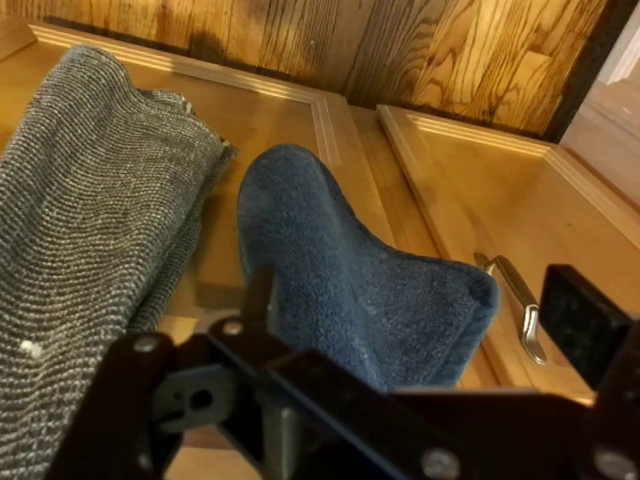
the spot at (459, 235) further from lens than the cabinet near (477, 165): no
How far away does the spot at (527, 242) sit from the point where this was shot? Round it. The picture puts the spot at (527, 242) at a depth of 52 cm.
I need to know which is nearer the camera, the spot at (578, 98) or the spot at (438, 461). For the spot at (578, 98) versus the spot at (438, 461), closer to the camera is the spot at (438, 461).
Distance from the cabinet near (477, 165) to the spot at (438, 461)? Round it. A straight line from the spot at (438, 461) to the cabinet near (477, 165) would be 66 cm long.
